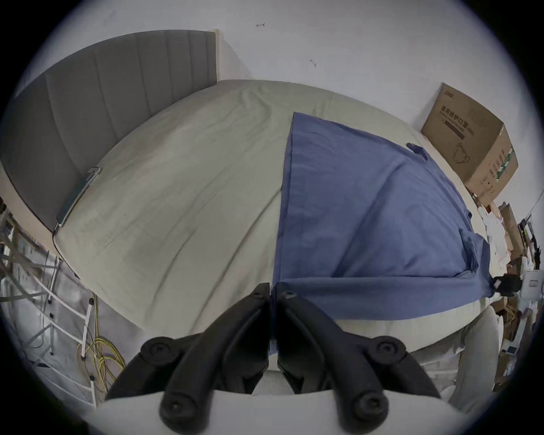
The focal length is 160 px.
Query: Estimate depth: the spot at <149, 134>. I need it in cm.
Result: 31.3 centimeters or so.
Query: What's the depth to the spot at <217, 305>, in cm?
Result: The spot at <217, 305> sits about 13.9 centimeters away.
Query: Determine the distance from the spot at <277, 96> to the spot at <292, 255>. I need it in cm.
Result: 60.1 centimeters
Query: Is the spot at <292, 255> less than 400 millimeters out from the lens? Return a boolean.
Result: True
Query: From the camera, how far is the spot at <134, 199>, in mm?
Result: Close to 197 millimeters.
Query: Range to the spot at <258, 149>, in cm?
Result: 27.5 centimeters from the camera.
